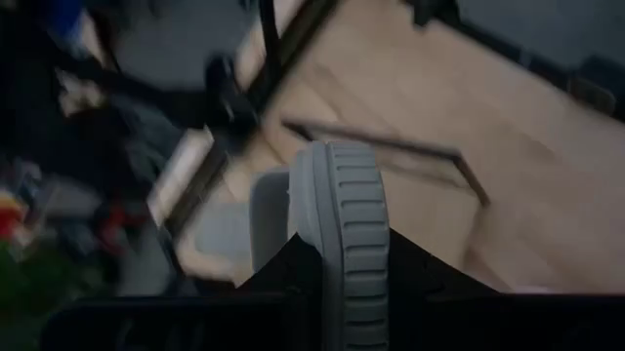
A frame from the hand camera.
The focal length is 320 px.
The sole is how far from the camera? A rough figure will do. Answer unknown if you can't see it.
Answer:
8 centimetres
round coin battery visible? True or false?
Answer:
False
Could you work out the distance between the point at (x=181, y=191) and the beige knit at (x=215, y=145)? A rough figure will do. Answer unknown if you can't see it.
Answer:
unknown
